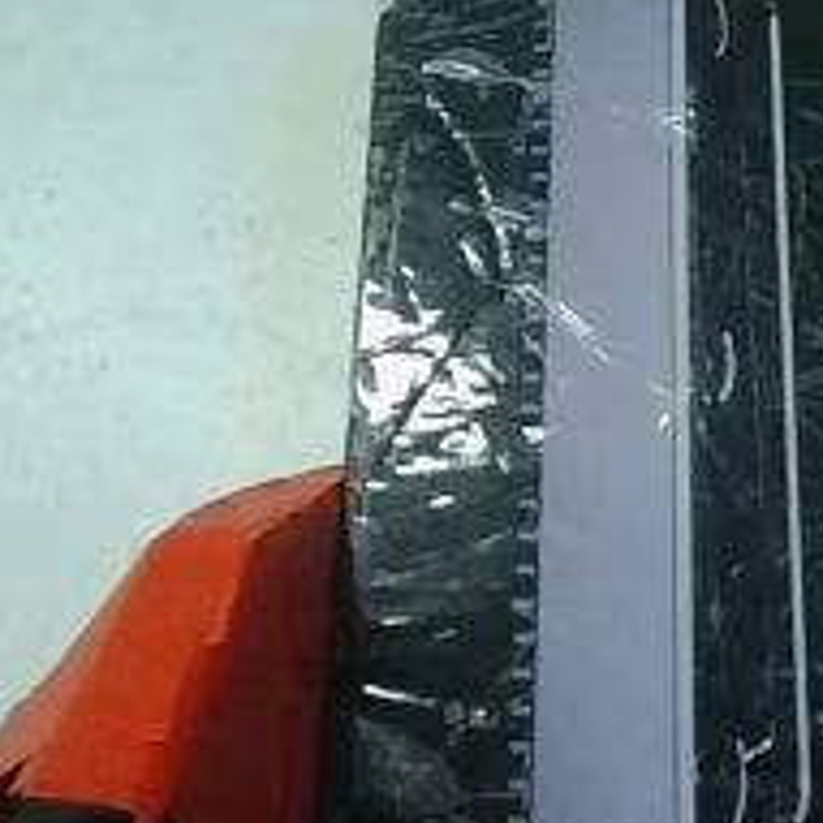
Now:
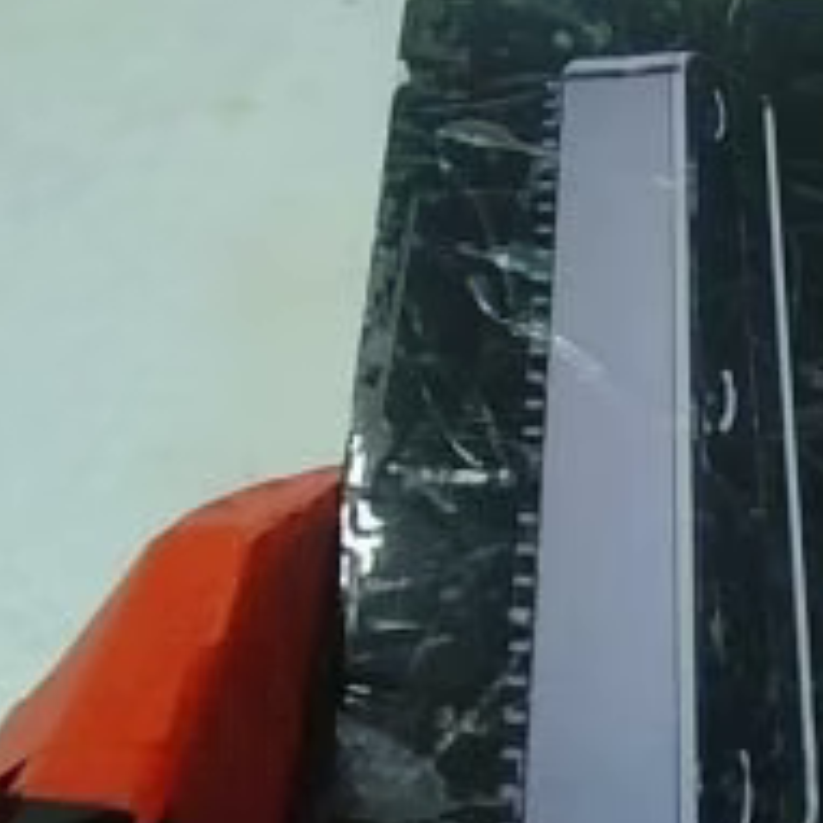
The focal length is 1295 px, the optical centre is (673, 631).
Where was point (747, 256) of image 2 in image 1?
moved
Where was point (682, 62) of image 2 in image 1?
moved
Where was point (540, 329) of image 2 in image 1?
moved
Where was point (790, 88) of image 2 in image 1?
moved
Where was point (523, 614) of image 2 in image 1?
moved
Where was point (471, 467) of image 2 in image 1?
moved
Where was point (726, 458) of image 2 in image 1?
moved
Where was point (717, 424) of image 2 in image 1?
moved
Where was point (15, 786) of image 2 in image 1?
on the gripper
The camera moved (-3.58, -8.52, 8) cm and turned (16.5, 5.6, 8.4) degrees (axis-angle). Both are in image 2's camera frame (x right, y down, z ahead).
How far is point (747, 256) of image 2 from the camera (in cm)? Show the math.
Same point in image 1: it moved, so can't triangulate
Estimated depth ≈ 13.5 cm
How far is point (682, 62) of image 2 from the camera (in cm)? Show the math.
Same point in image 1: it moved, so can't triangulate
Estimated depth ≈ 14.9 cm
